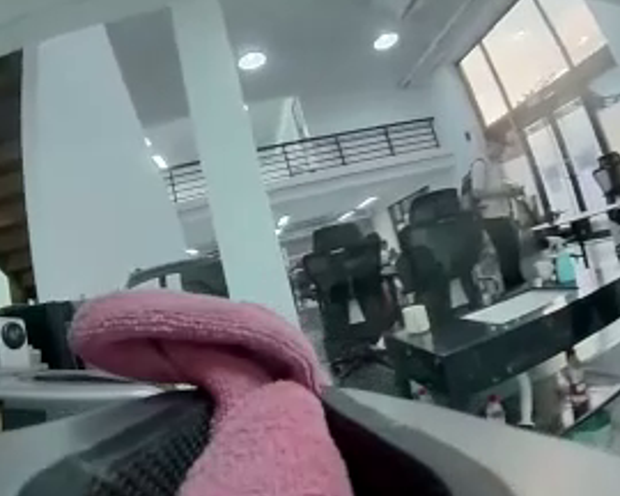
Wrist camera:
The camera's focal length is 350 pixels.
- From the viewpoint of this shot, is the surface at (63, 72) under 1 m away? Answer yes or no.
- no
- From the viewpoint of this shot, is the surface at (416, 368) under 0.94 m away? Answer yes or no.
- no
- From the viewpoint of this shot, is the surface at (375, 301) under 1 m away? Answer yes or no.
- no
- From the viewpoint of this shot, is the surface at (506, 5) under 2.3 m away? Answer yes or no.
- no
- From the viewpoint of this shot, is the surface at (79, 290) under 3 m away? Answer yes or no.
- yes
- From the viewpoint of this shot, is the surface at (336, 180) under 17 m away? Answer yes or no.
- yes
